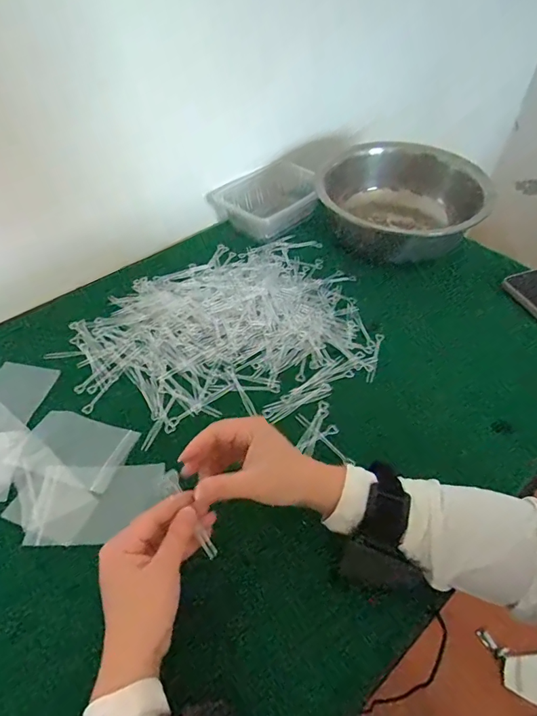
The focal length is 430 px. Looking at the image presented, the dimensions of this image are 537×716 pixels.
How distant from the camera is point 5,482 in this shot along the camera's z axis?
43.8 cm

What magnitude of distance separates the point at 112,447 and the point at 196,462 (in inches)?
5.58

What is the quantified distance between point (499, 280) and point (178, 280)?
1.569ft

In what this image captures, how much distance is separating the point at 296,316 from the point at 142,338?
209 millimetres

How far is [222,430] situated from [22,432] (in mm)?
250

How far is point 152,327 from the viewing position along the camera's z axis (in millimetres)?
578

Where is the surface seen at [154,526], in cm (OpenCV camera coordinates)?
(-9.3, 13.8, 35.0)

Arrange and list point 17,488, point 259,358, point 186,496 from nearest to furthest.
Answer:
point 186,496 → point 17,488 → point 259,358

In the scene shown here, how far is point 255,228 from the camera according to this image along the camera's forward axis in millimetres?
676

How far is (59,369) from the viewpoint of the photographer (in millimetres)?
539

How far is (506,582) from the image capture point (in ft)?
1.130

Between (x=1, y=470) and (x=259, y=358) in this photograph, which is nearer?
(x=1, y=470)

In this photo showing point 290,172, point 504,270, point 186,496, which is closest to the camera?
point 186,496

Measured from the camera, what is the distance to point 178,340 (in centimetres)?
56.2

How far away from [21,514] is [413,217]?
0.715 metres

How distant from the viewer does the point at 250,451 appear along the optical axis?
37.5cm

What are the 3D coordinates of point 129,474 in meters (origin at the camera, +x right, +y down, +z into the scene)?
(-0.144, 0.122, 0.444)

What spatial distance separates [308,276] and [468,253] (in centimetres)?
23.4

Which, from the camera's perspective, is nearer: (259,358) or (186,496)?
(186,496)

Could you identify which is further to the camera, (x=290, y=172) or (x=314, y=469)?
(x=290, y=172)

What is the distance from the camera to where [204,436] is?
14.97 inches

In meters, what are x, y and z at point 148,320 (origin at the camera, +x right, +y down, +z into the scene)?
(-0.166, -0.052, 0.587)

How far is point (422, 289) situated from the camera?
65.0cm
